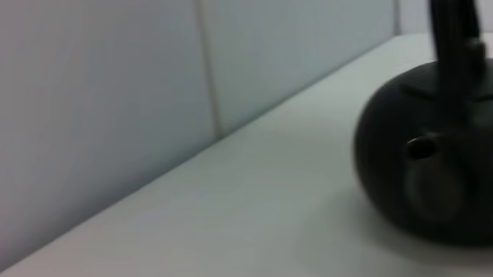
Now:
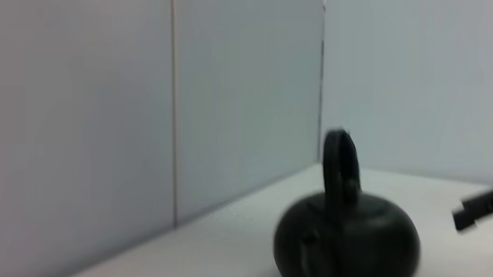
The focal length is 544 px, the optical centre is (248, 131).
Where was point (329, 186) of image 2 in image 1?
[444, 52]
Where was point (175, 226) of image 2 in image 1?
[218, 138]
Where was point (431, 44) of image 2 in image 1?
out of view
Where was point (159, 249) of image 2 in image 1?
[195, 172]
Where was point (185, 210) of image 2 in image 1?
[230, 116]
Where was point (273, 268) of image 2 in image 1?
[354, 185]
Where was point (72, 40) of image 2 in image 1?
out of view
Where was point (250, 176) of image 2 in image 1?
[311, 63]
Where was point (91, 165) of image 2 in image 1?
[79, 67]
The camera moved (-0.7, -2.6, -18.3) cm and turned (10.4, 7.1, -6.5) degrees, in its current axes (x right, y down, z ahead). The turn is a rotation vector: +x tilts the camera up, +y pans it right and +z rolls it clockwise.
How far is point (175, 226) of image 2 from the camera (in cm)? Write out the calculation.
Match in image 1: (218, 138)
Lens distortion: small
Corrected for the turn = (218, 138) rotated by (-10.4, -7.1, 6.5) degrees = (142, 231)
Shift in x = 142 - 175 = -33 px
Pixels from centre = 142 - 248 = -106 px
Depth = (focal length * move right - pixels from centre * move ahead) / shift = (544 * (-0.7) - (-106) * (-18.3)) / (-33) = (-380.8 - 1939.8) / (-33) = -2320.6 / (-33) = 70.3 cm
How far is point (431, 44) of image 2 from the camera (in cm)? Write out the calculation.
Match in image 1: out of view, so can't triangulate
Depth ≈ 89.1 cm
